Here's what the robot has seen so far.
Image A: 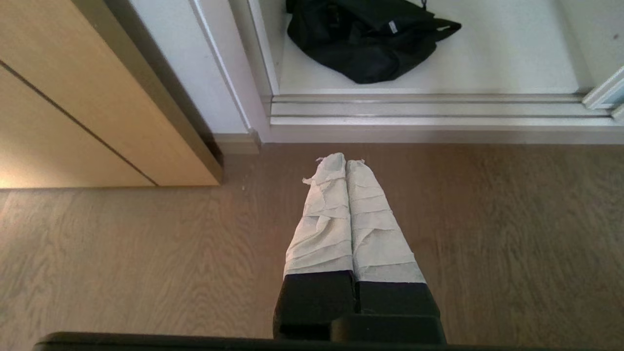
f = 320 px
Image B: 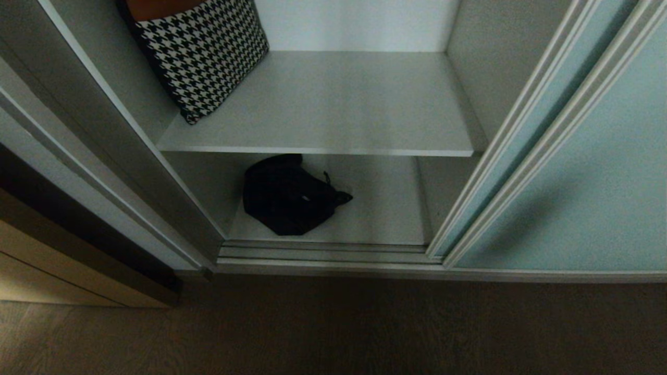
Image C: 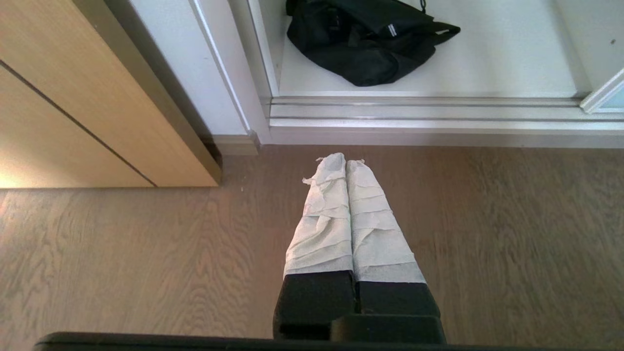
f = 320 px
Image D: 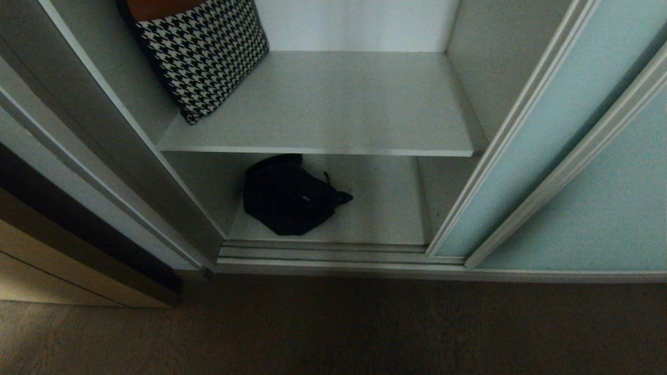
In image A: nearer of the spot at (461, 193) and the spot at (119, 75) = The spot at (119, 75)
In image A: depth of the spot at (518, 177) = 28.8 inches
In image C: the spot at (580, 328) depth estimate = 23.7 inches
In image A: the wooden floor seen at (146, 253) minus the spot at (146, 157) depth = 3.7 inches
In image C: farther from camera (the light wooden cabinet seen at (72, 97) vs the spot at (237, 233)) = The spot at (237, 233)
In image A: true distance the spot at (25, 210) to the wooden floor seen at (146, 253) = 13.8 inches
